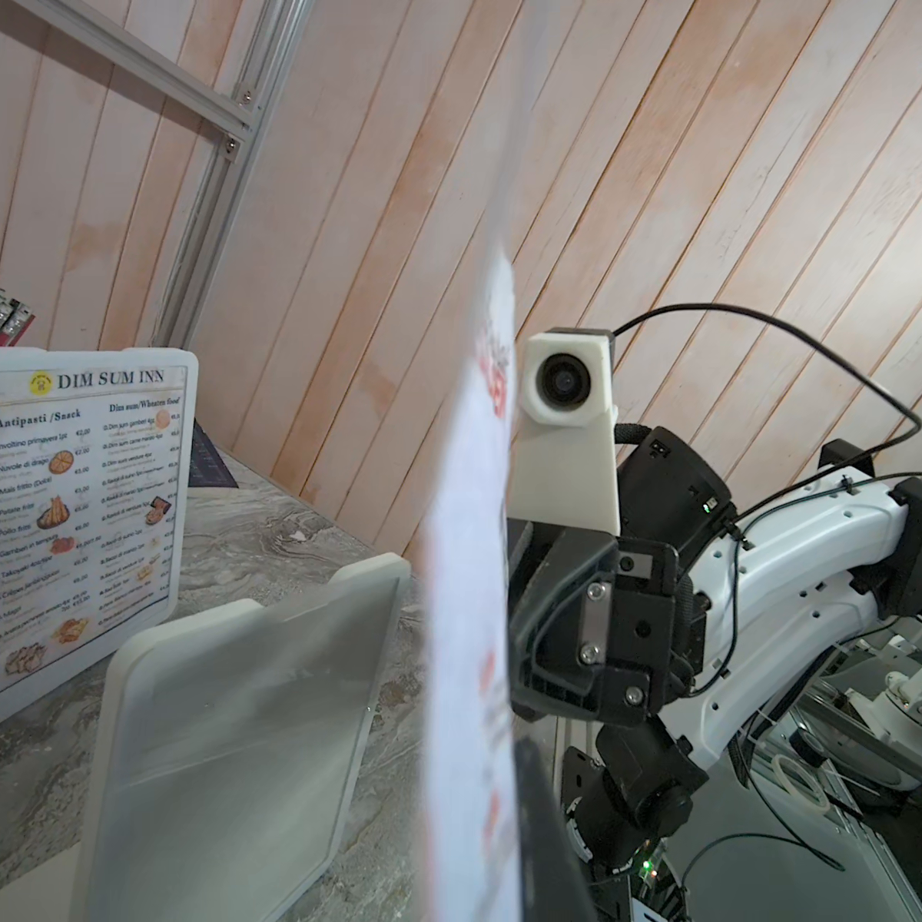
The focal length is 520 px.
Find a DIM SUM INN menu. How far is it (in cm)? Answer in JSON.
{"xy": [81, 509], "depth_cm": 34.0}
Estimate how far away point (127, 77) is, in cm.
55.4
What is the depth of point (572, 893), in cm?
6.1
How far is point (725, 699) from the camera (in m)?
0.41
